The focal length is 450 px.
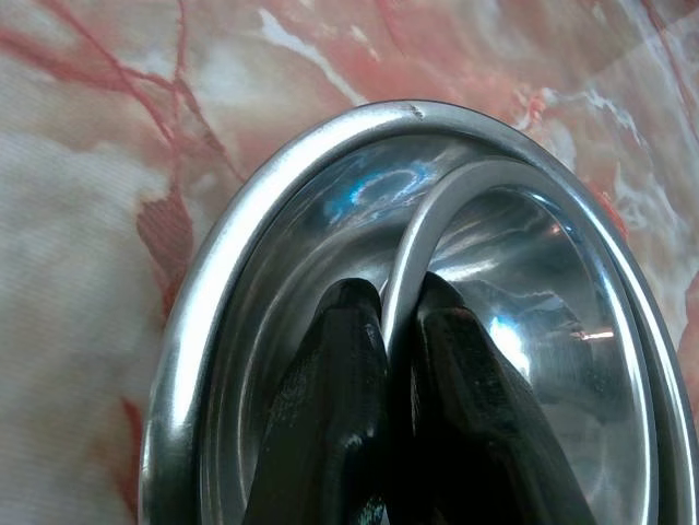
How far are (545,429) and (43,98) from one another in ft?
0.468

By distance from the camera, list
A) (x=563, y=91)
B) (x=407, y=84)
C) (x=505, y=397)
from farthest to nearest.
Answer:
(x=563, y=91) > (x=407, y=84) > (x=505, y=397)

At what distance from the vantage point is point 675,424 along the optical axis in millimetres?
146

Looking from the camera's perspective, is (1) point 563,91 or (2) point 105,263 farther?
(1) point 563,91

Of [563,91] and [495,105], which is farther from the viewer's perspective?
[563,91]

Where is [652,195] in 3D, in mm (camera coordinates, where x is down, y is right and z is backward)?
(-47, 209, -303)

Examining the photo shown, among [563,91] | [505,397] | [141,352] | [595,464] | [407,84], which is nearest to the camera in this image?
[505,397]

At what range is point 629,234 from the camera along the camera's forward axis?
0.876 ft

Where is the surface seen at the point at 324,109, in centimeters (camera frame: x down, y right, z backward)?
(-6.0, -1.0, -17.3)

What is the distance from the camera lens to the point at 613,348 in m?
0.149

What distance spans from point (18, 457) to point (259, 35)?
15.0 cm

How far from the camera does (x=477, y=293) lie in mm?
148

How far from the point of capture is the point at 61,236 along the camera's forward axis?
0.370 ft

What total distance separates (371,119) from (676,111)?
0.400m

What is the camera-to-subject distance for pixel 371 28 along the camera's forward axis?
0.195 meters

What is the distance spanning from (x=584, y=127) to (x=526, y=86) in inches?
2.15

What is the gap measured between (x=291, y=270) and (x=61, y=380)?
0.061 metres

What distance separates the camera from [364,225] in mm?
131

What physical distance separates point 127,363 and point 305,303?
48mm

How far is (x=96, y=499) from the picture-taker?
10.1 cm

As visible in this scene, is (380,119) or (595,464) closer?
(380,119)

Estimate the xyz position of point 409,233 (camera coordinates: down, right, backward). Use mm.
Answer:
(-6, 12, -88)

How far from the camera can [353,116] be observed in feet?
0.375
